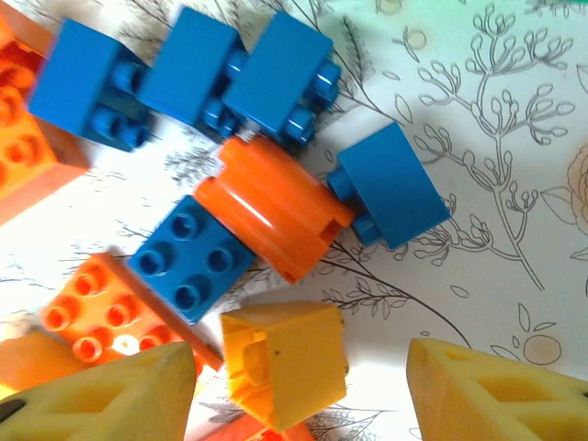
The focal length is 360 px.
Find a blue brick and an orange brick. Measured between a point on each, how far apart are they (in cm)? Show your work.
Blue brick: at (190, 261), depth ≈ 11.7 cm
Orange brick: at (282, 213), depth ≈ 10.5 cm
Gap in the image plane ≈ 3.4 cm
Depth gap = 11.7 - 10.5 = 1.2 cm
Distance = √(gap in the image plane² + depth gap²) = √(3.4² + 1.2²) = 3.6 cm
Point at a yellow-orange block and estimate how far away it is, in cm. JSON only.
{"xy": [287, 363], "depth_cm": 10.7}
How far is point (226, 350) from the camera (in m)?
0.126
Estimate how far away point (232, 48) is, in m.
0.105
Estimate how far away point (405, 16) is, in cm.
13.0
